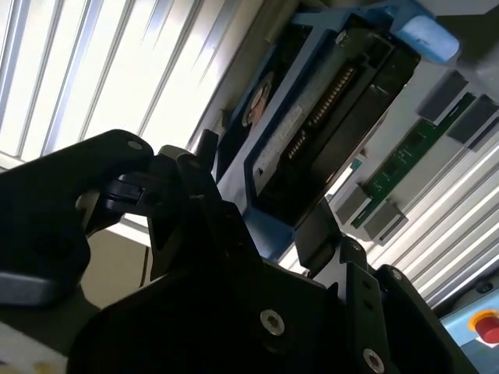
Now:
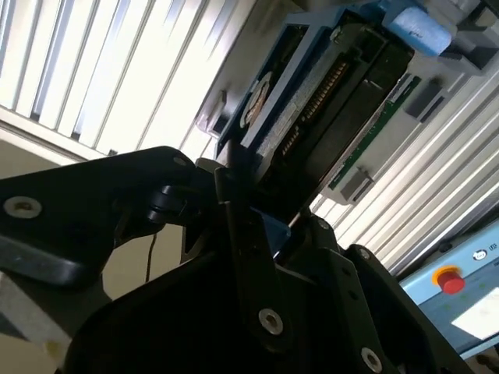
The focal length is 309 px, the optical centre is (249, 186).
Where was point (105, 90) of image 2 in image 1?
[78, 109]
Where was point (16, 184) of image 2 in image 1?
on the gripper
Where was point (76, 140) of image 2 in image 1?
hidden
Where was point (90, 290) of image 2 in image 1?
on the gripper
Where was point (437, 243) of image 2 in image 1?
[474, 279]
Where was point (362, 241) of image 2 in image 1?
hidden
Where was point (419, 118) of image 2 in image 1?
[468, 143]
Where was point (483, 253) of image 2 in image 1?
out of view
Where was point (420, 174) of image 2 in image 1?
[459, 205]
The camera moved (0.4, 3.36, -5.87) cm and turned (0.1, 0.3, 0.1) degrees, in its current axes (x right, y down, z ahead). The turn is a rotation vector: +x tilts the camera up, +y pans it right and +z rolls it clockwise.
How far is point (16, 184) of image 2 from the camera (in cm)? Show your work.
In image 1: it moves with the camera, so can't triangulate
Depth: about 7.1 cm
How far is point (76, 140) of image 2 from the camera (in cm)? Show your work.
In image 1: hidden, so can't triangulate
Depth: about 32.3 cm
